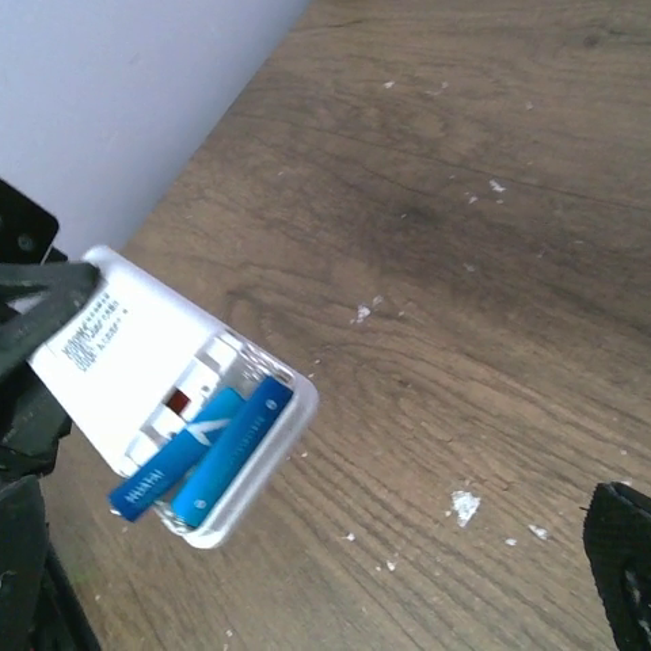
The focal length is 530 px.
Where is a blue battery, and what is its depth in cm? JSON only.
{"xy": [257, 417], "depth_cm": 13.9}
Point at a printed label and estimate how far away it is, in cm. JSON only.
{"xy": [101, 319], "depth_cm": 18.2}
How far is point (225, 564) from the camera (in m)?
0.380
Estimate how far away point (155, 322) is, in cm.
17.0
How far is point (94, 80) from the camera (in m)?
0.594
